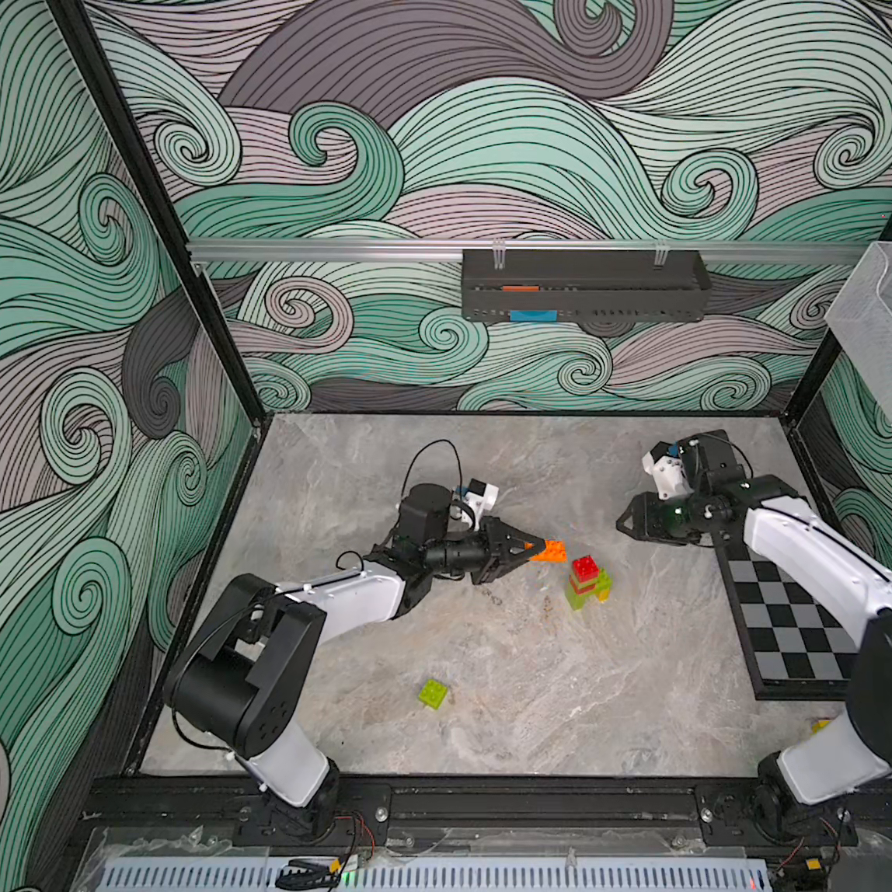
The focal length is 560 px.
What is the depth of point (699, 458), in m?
0.71
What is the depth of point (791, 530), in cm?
57.8
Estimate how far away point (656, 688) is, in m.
0.86
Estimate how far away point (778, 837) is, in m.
0.71
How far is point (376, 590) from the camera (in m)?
0.62
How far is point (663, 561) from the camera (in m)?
1.00
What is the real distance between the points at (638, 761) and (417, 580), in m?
0.42
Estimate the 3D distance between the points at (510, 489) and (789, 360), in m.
0.64
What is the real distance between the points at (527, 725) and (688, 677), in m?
0.26
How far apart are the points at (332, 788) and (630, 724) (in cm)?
42.2
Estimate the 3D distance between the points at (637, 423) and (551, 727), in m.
0.66
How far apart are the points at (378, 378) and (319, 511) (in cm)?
33.2
